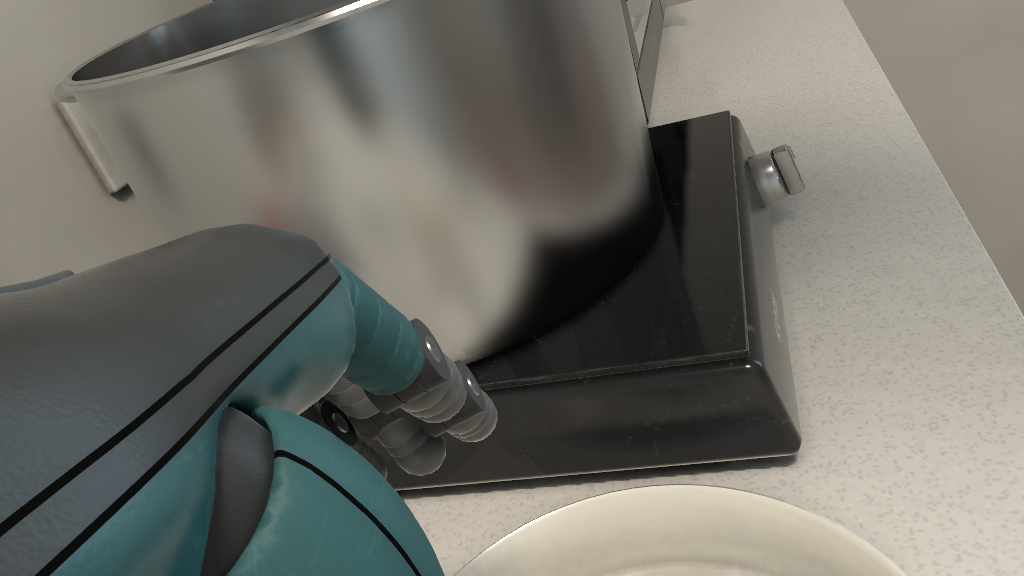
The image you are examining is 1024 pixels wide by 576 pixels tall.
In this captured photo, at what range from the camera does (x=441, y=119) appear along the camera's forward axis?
1.085 feet

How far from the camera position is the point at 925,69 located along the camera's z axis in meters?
1.242

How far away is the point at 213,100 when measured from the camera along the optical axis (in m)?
0.320

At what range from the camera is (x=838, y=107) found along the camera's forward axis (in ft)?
2.202

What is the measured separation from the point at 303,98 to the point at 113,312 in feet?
0.822

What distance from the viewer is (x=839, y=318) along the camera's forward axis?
0.439 m

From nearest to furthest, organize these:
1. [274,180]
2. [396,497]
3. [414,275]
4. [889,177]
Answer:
[396,497]
[274,180]
[414,275]
[889,177]

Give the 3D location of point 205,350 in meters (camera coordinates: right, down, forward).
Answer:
(-0.033, 0.007, 0.088)

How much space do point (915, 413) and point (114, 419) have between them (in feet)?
1.205

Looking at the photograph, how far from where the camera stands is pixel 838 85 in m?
0.710

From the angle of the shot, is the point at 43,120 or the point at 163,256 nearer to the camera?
the point at 163,256

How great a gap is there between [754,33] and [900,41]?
0.454 meters

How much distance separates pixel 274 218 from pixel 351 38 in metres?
0.085

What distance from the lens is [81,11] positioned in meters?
0.685

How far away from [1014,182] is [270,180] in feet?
4.359

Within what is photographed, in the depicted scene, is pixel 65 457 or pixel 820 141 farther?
pixel 820 141

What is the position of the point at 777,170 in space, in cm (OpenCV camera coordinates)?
(16.6, -7.4, 51.4)

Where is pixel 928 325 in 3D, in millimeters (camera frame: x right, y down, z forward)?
(209, 19, 412)

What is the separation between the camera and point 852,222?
516 mm

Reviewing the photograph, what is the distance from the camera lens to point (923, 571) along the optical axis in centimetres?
30.0

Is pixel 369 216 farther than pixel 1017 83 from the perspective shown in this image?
No

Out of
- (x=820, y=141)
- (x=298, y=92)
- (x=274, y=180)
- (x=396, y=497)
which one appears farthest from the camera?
(x=820, y=141)

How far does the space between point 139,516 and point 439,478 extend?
13.51 inches
